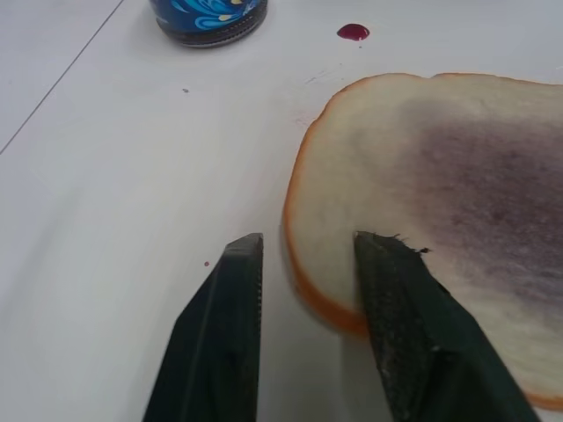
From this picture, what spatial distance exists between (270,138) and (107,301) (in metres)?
0.08

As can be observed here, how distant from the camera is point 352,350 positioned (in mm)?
95

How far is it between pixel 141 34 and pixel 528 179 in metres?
0.20

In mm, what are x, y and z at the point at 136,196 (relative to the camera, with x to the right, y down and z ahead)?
(-57, -7, 136)

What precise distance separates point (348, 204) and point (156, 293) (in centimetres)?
6.9

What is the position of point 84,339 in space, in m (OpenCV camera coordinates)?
(-0.063, 0.041, 0.111)

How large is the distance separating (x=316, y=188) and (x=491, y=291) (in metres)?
0.06

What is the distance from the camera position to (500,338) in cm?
8.4

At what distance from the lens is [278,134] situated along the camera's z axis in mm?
140

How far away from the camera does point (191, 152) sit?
143 millimetres

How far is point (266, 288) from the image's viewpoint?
108mm

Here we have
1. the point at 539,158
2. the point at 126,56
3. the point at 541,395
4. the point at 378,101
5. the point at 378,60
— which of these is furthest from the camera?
the point at 126,56

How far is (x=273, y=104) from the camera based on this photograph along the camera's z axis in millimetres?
150

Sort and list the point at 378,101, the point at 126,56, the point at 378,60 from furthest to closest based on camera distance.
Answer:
1. the point at 126,56
2. the point at 378,60
3. the point at 378,101

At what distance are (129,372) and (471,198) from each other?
11.4 cm

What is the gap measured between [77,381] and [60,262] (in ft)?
0.14

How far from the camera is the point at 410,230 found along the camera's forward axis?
0.327 ft

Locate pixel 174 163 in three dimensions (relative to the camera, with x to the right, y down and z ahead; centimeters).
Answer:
(-4.3, -2.0, 14.1)

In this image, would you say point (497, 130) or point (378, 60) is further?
point (378, 60)

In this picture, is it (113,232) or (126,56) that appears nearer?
(113,232)

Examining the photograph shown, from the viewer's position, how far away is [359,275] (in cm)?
9.5

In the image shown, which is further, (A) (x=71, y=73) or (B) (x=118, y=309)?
(A) (x=71, y=73)

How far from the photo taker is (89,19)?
20.7 centimetres
